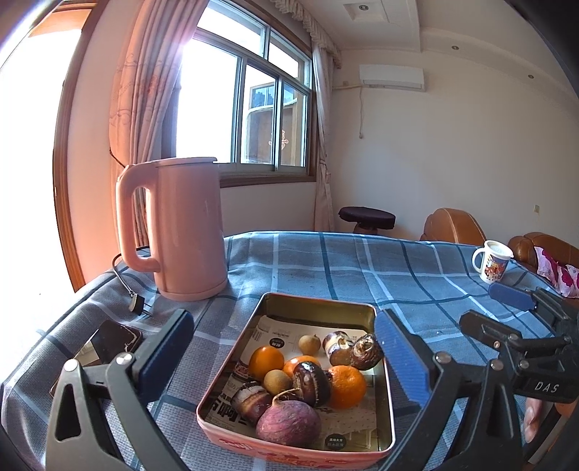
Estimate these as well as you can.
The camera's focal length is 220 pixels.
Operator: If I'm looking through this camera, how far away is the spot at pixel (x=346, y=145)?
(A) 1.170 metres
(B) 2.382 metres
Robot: B
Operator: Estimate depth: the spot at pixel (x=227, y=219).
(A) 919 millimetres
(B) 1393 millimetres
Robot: B
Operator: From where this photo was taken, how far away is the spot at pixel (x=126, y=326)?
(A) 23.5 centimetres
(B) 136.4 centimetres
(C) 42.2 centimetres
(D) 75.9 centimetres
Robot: A
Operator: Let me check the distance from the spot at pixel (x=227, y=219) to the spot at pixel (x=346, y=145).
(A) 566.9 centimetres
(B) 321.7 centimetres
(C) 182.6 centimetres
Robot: C
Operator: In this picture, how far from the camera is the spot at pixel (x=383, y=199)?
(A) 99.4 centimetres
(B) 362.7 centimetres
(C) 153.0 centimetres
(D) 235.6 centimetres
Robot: D
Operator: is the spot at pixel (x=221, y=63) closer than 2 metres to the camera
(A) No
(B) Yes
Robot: B
